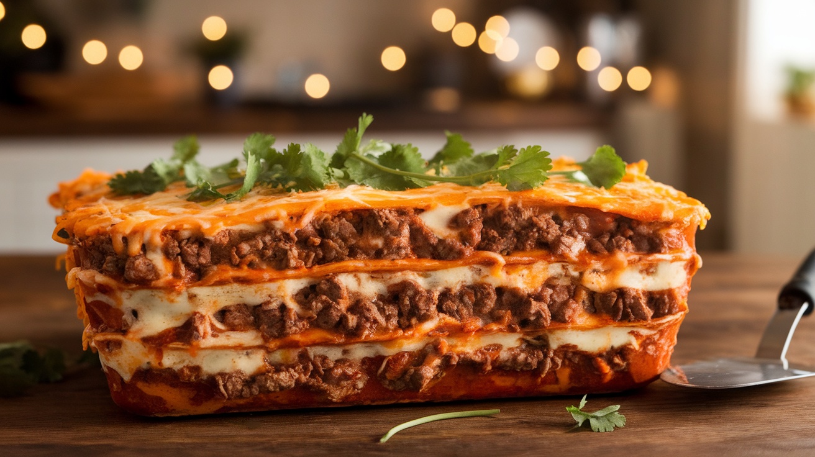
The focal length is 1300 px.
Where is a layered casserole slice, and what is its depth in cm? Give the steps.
Location: (379, 292)
Opposite edges: (76, 297), (687, 282)
Apparent span = √((687 − 76)² + (297 − 282)²) = 611 px
Physical span ≈ 21.1 cm
Distance = focal length × physical span / apparent span = 1300 × 21.1 / 611 = 44.9 cm
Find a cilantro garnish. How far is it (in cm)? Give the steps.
Location: (361, 167)
Opposite edges: (109, 183), (622, 163)
Apparent span = √((622 − 109)² + (183 − 163)²) = 513 px
Physical span ≈ 18.5 cm
Distance = focal length × physical span / apparent span = 1300 × 18.5 / 513 = 46.9 cm
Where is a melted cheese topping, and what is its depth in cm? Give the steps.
Location: (299, 208)
Opposite edges: (59, 217), (700, 203)
Apparent span = √((700 − 59)² + (217 − 203)²) = 641 px
Physical span ≈ 22.0 cm
Distance = focal length × physical span / apparent span = 1300 × 22.0 / 641 = 44.6 cm
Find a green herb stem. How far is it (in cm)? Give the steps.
Location: (421, 175)
Opposite edges: (350, 156), (493, 174)
Apparent span = √((493 − 350)² + (174 − 156)²) = 144 px
Physical span ≈ 5.1 cm
Distance = focal length × physical span / apparent span = 1300 × 5.1 / 144 = 46.0 cm
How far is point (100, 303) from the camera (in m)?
0.433
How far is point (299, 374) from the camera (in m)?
0.447
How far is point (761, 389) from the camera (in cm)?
47.6
